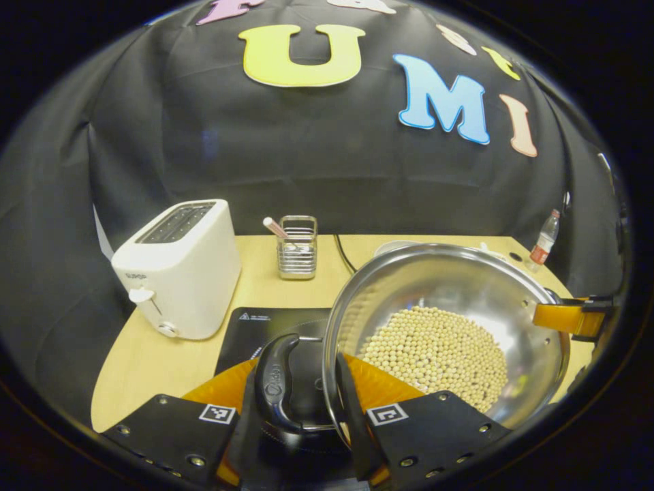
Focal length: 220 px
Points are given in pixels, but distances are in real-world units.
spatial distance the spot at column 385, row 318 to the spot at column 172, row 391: 30.9 cm
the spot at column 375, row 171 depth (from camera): 58.3 cm
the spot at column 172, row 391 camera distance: 17.6 cm
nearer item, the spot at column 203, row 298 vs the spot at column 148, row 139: The spot at column 203, row 298
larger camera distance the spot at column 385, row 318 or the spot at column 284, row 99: The spot at column 284, row 99
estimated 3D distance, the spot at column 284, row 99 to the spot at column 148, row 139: 40.6 cm
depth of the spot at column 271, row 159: 51.8 cm
